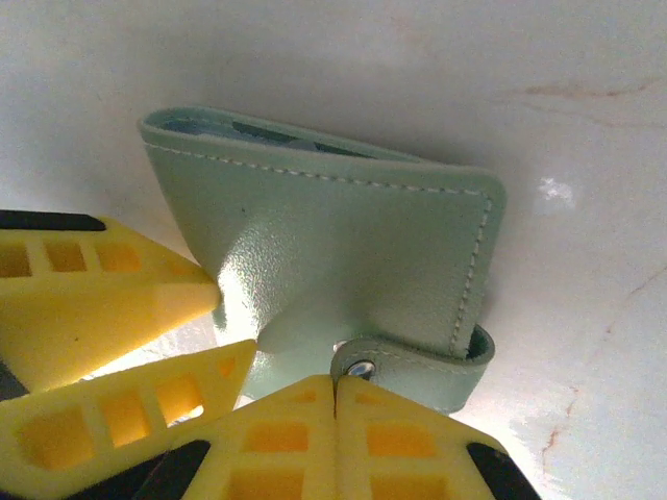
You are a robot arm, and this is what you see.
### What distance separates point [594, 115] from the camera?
2.6 inches

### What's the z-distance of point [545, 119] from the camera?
2.7 inches

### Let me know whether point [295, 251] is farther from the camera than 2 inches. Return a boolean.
True

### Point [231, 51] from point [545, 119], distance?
2.4 inches

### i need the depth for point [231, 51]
3.2 inches

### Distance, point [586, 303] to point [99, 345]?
4.9 inches

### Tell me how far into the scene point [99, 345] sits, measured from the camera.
4.5 inches

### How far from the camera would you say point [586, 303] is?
3.5 inches

